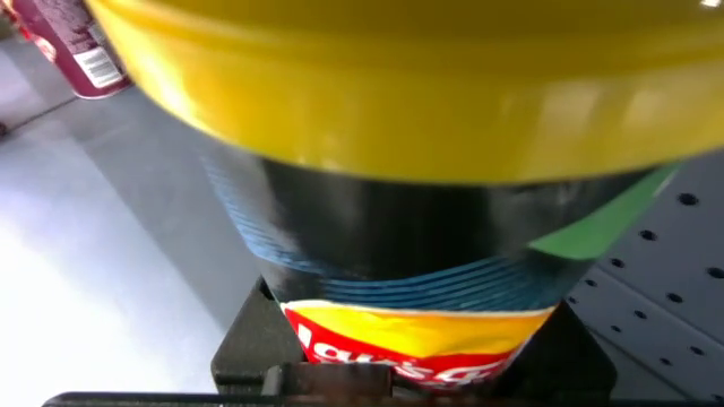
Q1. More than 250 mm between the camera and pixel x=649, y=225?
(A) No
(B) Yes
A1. (A)

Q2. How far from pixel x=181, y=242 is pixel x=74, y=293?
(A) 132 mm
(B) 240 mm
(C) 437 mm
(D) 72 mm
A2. (D)

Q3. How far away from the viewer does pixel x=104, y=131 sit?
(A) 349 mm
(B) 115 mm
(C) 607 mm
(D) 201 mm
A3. (A)

